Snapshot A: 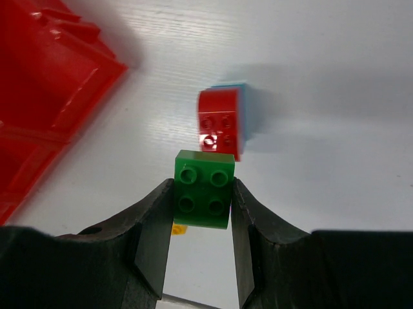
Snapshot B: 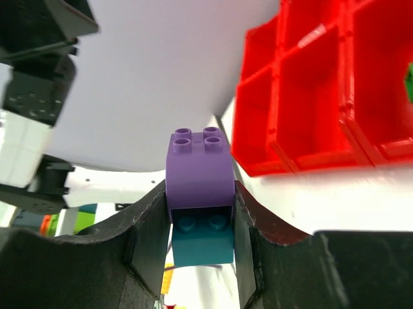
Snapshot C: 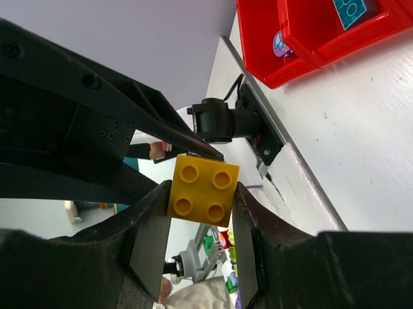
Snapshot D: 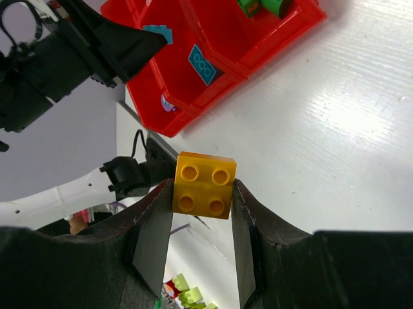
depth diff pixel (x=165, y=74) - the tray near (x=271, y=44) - 119 millimeters
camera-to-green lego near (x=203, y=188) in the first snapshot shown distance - 139 millimeters
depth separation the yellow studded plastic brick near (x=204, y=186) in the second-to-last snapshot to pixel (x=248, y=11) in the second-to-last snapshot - 296 millimeters
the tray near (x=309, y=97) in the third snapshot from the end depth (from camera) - 408 millimeters
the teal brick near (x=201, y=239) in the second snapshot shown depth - 122 millimeters
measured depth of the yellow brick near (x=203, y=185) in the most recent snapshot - 135 millimeters
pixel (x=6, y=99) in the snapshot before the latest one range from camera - 122 millimeters
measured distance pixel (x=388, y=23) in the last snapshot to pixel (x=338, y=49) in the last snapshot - 47 millimeters
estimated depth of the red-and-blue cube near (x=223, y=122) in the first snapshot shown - 199 millimeters
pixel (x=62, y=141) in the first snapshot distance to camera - 290 millimeters
